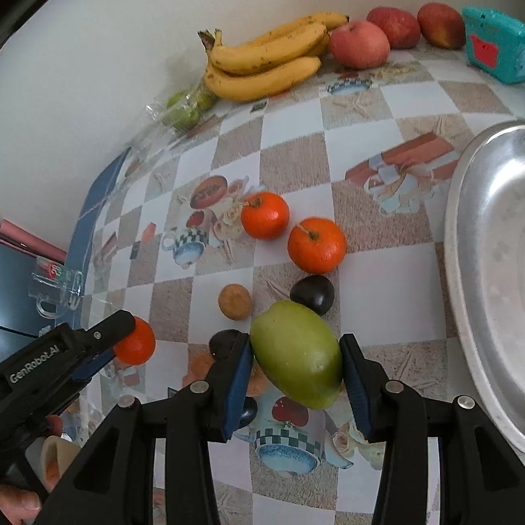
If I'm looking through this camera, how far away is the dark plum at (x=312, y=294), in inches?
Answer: 5.8 inches
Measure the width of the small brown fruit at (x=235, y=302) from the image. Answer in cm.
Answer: 2.4 centimeters
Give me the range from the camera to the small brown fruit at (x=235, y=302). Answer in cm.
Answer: 16.6 centimeters
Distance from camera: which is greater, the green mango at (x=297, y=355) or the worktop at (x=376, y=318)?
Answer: The worktop
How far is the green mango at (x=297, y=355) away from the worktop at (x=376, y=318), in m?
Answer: 0.070 meters
